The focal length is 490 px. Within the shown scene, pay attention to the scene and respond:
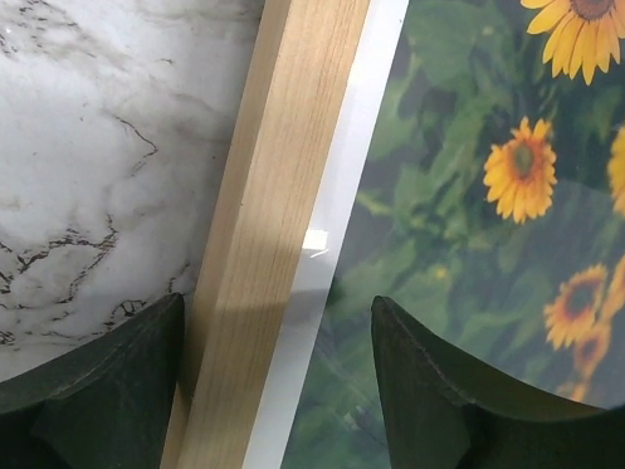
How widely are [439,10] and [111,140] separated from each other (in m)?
0.105

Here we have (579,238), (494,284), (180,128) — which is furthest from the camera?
(579,238)

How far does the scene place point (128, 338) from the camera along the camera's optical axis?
0.106 meters

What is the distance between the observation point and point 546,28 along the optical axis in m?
0.179

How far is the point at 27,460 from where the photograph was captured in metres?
0.062

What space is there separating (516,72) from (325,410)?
5.42 inches

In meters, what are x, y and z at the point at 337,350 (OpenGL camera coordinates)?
(0.009, -0.040, -0.169)

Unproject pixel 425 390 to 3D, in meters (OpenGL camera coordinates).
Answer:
(0.020, -0.028, -0.087)

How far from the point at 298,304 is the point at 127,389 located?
0.219 ft

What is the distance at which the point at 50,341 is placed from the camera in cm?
13.3

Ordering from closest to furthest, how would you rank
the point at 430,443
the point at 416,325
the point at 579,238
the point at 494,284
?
the point at 430,443 → the point at 416,325 → the point at 494,284 → the point at 579,238

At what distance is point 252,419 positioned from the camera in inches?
5.71

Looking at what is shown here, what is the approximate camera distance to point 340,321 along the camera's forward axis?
0.166 metres

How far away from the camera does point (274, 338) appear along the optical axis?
143 millimetres

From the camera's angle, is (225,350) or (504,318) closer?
(225,350)

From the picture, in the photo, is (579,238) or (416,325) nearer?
(416,325)

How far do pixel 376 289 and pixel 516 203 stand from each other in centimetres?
7.0

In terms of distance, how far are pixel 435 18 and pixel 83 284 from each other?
131 mm

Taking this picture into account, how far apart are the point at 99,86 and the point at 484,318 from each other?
16.5cm

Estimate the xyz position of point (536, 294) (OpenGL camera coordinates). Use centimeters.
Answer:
(9.8, -2.7, -21.7)

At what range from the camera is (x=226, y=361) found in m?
0.136

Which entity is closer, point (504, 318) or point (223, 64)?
point (223, 64)

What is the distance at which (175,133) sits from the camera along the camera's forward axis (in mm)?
142
